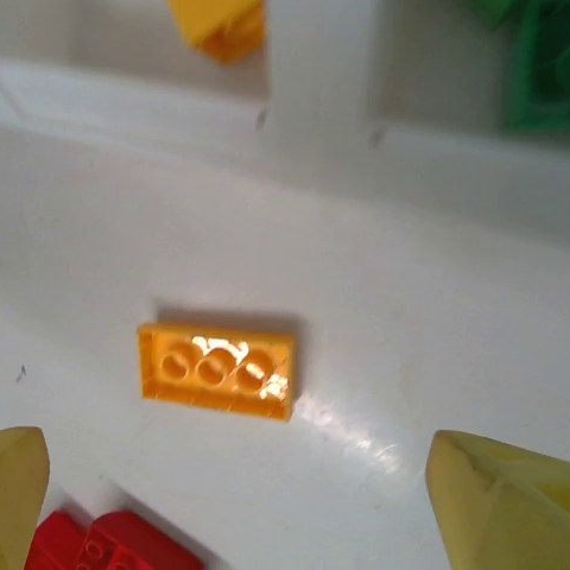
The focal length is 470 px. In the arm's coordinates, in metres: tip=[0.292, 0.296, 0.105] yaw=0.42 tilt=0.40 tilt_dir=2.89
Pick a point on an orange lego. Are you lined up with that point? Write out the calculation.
Orange lego: at (216, 369)
Going straight down, the gripper lands at: (311, 323)
Gap right in the picture ≈ -0.035 m
Gap up in the picture ≈ -0.020 m
Picture right, in the arm's axes = (cos(yaw), sin(yaw)) = (cos(0.42), sin(0.42)) = (0.913, 0.408)
Picture up, in the arm's axes = (-sin(yaw), cos(yaw)) = (-0.408, 0.913)
Move = gap right × picture right + gap up × picture up = -0.035 × (0.913, 0.408) + (-0.020) × (-0.408, 0.913) = (-0.024, -0.033) m
Goal = tip + move = (0.292, 0.296) + (-0.024, -0.033) = (0.268, 0.263) m
Distance to move = √((-0.024)² + (-0.033)²) = 0.041 m
Lined up (within 0.02 m)? 0.041 ≥ 0.02, so no
